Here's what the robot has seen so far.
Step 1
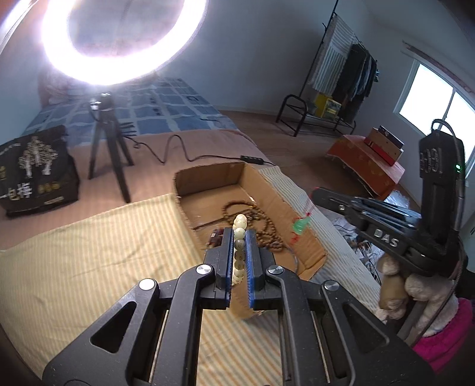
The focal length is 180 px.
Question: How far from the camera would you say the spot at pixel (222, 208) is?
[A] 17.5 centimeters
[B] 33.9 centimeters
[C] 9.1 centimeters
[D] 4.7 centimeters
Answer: B

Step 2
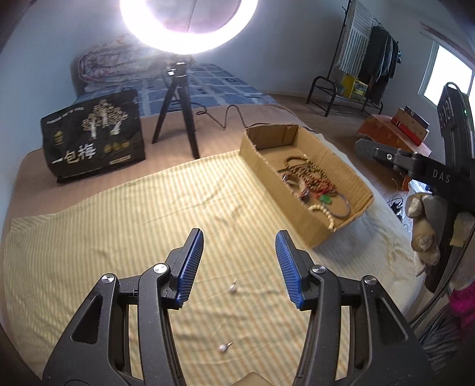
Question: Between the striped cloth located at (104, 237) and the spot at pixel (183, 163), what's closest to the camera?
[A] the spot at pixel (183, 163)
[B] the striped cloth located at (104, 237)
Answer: B

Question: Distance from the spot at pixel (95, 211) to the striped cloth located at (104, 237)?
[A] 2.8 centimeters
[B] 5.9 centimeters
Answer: B

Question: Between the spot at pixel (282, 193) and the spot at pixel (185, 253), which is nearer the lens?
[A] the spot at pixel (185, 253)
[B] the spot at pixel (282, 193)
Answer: A

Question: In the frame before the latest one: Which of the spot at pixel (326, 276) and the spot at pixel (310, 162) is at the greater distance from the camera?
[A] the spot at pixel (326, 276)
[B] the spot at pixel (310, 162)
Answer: B

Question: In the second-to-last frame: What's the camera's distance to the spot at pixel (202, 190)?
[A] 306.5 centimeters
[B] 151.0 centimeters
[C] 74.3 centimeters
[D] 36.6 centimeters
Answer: D

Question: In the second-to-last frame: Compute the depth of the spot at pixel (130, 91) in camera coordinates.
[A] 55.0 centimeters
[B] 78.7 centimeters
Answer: B

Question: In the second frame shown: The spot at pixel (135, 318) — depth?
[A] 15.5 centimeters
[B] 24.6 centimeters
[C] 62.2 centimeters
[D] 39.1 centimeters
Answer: A

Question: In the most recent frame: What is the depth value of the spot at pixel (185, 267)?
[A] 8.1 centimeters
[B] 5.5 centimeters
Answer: A

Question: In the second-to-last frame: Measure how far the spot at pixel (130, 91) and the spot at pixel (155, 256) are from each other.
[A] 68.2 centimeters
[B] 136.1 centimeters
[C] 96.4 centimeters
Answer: C

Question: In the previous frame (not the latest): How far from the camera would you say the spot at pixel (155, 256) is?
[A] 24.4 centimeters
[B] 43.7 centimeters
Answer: A

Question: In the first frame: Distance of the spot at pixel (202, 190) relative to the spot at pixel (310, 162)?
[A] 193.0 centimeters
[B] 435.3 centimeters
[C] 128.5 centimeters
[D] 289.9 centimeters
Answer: C

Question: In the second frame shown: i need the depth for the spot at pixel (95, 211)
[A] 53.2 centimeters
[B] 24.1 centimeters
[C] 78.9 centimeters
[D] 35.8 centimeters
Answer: B

